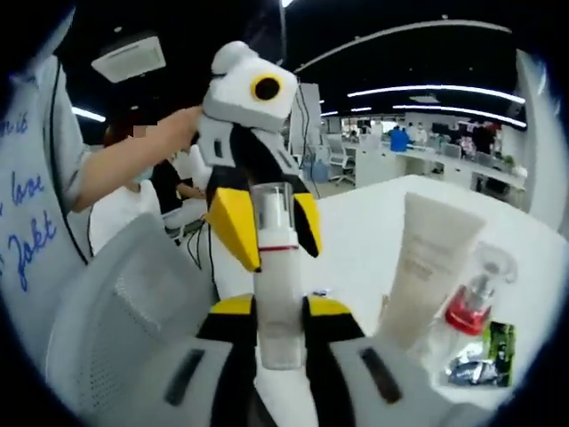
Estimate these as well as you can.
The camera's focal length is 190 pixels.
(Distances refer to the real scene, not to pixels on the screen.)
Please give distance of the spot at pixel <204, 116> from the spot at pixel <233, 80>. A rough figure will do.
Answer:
~40mm
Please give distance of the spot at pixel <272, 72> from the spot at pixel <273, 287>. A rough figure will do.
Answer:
~157mm
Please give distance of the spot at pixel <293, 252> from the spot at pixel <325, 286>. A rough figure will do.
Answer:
~208mm
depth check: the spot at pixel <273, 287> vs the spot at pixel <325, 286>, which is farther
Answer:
The spot at pixel <325, 286>
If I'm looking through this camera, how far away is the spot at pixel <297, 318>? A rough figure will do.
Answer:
~95mm
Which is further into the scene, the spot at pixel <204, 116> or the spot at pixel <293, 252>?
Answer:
The spot at pixel <204, 116>
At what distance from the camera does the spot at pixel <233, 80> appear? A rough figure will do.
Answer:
~118mm
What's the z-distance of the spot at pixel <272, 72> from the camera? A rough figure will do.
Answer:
~121mm
